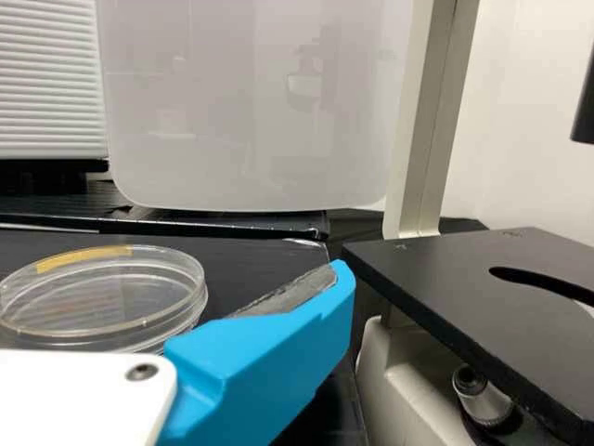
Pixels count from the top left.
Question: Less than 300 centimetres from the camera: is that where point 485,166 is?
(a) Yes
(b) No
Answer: (a)

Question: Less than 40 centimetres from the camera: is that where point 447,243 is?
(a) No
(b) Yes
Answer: (b)

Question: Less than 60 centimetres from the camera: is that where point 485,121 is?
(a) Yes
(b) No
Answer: (b)

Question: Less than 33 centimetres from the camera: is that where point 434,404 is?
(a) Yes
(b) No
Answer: (a)

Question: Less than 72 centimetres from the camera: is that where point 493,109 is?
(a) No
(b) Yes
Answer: (a)

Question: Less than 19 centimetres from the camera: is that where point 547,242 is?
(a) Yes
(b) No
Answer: (b)

